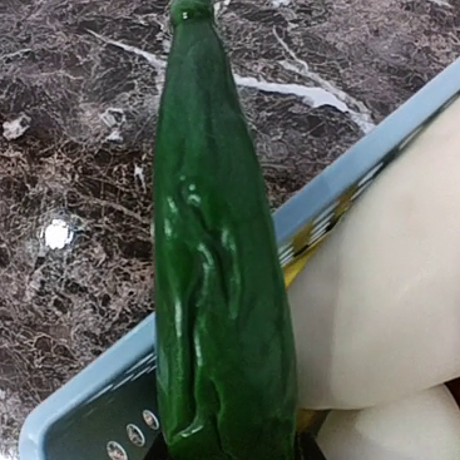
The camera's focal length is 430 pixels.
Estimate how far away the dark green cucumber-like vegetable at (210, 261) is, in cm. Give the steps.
Actual size ≈ 2.0 cm
Endpoints: (155, 262), (279, 260)
Size in the image = √((279 - 155)² + (262 - 260)²) = 124 px
Depth = focal length × actual size / size in the image = 430 × 2.0 / 124 = 6.9 cm
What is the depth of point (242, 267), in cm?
6.6
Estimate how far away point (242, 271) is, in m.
0.066
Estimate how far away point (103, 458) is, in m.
0.108
